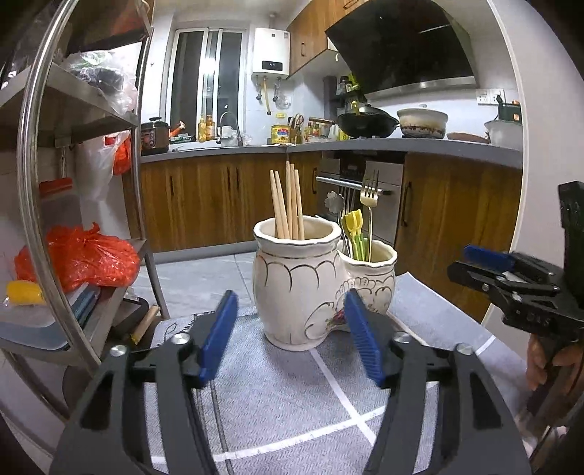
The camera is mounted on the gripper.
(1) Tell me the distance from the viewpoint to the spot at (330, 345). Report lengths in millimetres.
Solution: 240 millimetres
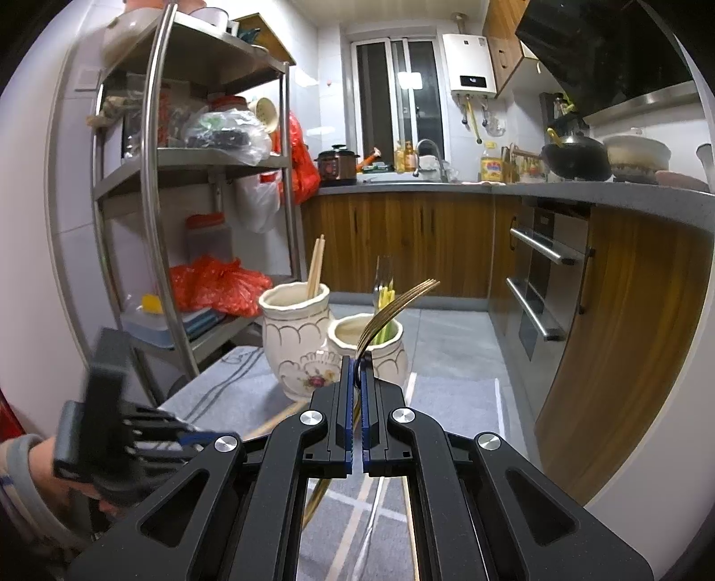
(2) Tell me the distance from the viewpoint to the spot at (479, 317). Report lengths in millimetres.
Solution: 1592 millimetres
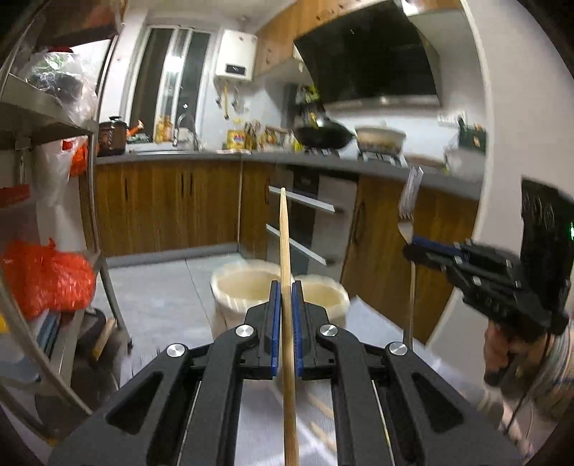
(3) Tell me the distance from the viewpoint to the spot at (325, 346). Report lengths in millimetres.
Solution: 74 millimetres
